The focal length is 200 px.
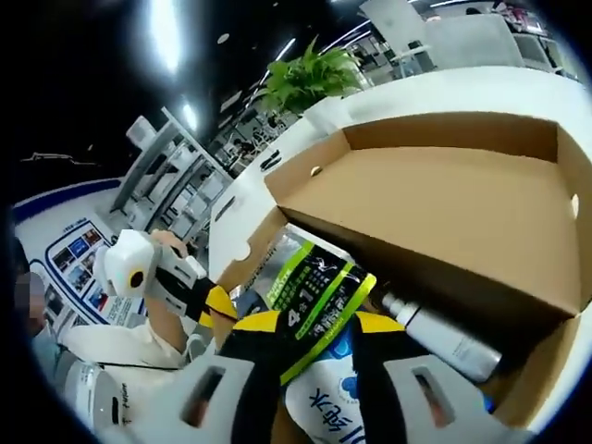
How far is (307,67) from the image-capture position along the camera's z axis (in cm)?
45.5

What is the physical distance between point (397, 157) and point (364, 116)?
503mm

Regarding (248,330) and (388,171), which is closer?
(248,330)

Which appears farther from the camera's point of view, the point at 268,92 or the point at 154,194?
the point at 154,194

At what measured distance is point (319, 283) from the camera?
14.7 centimetres

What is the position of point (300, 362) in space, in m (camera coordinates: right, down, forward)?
(-0.008, 0.094, 0.110)

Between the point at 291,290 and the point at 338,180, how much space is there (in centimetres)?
12.9

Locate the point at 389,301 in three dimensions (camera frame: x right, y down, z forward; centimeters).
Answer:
(6.3, 6.1, 14.1)

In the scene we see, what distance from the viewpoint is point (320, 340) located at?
115 mm

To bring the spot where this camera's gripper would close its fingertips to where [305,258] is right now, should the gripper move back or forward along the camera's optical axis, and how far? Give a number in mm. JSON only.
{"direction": "forward", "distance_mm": 49}

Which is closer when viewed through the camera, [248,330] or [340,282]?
[248,330]

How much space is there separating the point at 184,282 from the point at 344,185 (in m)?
0.219

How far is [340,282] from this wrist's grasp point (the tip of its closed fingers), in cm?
1.9

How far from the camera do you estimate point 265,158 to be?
4.059ft

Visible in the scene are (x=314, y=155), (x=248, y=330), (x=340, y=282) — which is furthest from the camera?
(x=314, y=155)

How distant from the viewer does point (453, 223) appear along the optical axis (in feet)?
0.297

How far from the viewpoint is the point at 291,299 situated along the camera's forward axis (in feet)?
0.518

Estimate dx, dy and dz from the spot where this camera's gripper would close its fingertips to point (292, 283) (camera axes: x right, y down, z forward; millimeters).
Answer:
(-28, -4, 40)

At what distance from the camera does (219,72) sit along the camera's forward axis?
265.1cm

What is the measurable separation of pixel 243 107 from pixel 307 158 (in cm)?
587.0

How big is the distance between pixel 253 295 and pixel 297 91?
0.568 m

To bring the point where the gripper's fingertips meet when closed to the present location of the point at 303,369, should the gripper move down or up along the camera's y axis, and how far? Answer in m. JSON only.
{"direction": "down", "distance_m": 0.043}

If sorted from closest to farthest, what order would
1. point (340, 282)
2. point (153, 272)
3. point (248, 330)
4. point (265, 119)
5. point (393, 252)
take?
point (248, 330) → point (393, 252) → point (340, 282) → point (153, 272) → point (265, 119)

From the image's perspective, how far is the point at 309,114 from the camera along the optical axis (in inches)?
22.98

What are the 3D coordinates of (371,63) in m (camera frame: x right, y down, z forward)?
(1.547, -4.220, 3.567)

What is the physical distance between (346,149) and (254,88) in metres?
5.906

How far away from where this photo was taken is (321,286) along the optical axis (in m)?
0.144
